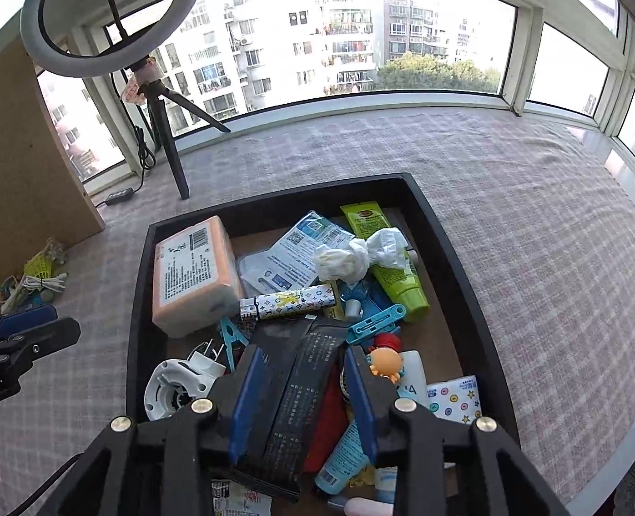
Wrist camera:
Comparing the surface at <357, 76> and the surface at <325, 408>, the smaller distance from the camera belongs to the surface at <325, 408>.
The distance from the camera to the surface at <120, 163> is 448 mm.
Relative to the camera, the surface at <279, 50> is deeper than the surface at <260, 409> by 232 mm.
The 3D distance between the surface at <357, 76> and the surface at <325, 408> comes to 563 mm.
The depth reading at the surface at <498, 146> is 432 mm.
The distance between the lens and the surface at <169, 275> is 242 mm.
